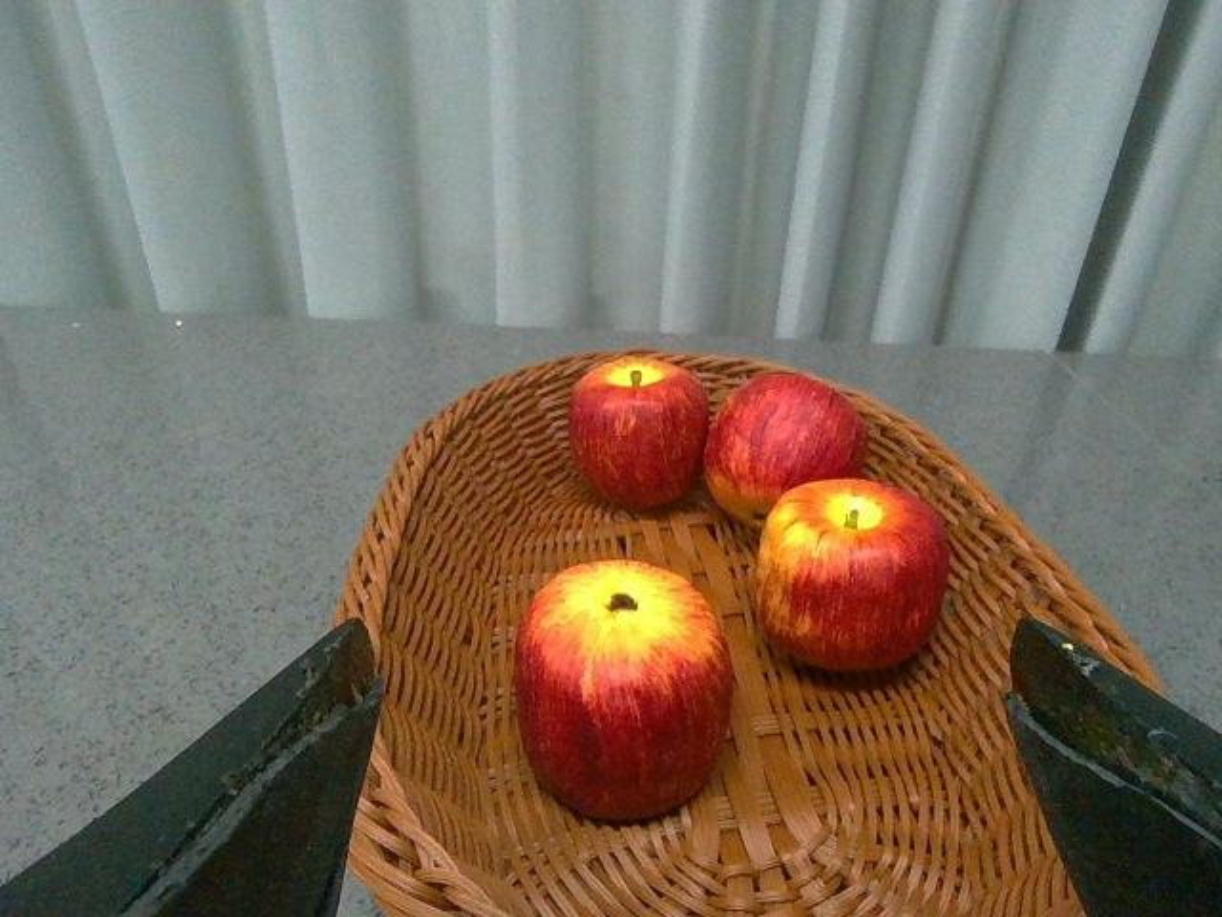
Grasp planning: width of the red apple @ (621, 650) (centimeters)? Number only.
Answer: 6.3
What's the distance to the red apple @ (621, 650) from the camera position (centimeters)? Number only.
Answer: 21.3
